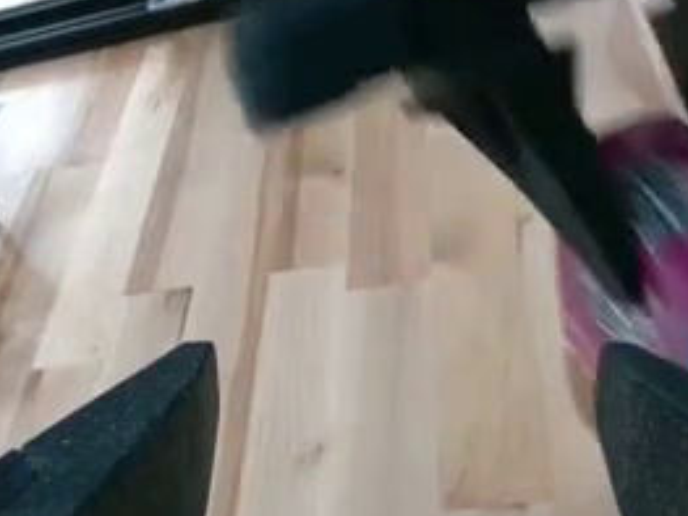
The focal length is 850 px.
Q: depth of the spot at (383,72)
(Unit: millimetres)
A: 175
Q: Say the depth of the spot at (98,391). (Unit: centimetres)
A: 43.0
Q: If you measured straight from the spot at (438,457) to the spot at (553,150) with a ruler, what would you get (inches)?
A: 7.5
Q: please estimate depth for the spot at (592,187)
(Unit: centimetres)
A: 20.2
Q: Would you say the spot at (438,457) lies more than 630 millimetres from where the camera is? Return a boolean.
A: false
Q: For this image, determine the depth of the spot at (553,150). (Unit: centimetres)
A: 19.7
